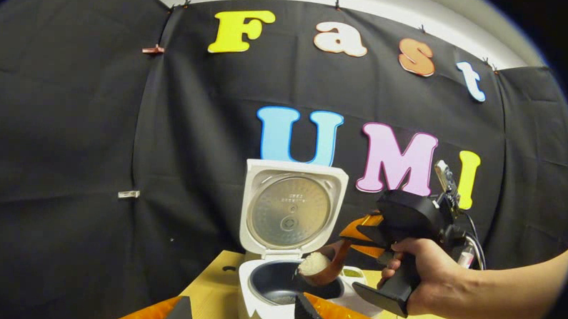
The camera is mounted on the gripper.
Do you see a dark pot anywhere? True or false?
true

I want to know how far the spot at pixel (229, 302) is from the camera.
Roughly 480 mm.

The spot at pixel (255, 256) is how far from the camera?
It's roughly 538 mm from the lens.

